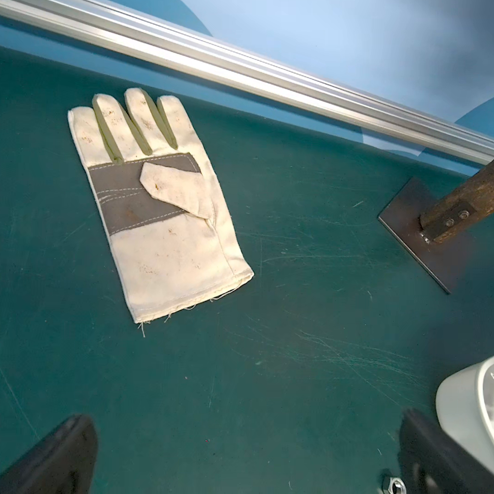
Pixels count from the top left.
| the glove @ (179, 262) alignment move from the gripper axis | 0.07 metres left; 0.07 metres down |
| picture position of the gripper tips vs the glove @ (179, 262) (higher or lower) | lower |
